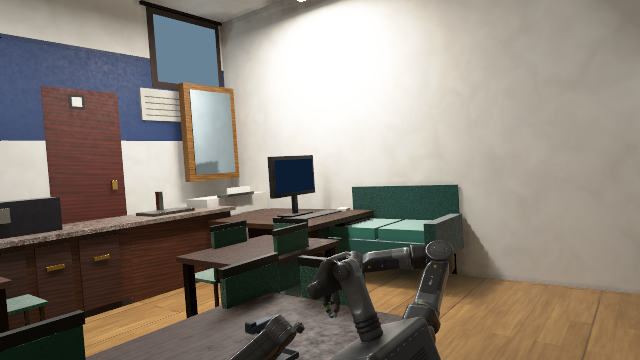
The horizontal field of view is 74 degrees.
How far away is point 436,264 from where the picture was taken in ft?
4.67

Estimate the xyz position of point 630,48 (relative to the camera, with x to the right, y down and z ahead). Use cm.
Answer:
(293.2, -124.2, 404.1)

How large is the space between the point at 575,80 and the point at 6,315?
213.85 inches

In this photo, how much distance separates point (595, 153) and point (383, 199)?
8.031ft

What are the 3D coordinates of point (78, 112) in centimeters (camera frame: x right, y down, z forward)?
(-313.5, -87.6, 555.5)

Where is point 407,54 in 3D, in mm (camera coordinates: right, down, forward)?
(1104, -1584, 5401)

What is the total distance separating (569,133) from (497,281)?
5.810 ft

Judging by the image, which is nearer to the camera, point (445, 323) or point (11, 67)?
point (445, 323)

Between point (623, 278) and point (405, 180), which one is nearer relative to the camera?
point (623, 278)

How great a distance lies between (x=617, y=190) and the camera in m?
4.18

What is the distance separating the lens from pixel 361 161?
5.92 m

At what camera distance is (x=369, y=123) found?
5.80m

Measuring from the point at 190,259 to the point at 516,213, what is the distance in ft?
11.43

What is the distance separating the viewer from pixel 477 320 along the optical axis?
3744mm

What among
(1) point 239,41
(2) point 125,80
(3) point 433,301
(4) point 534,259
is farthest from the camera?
(1) point 239,41

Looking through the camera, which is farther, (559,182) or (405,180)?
(405,180)

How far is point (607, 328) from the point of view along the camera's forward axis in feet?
11.19

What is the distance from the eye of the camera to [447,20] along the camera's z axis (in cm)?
506.6

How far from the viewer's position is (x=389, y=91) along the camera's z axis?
558.8 centimetres

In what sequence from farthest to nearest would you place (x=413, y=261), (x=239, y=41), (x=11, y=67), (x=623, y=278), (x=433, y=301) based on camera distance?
(x=239, y=41)
(x=11, y=67)
(x=623, y=278)
(x=413, y=261)
(x=433, y=301)

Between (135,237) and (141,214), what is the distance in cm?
57.3

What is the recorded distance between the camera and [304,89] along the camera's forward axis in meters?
6.44

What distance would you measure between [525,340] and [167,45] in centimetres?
610.6
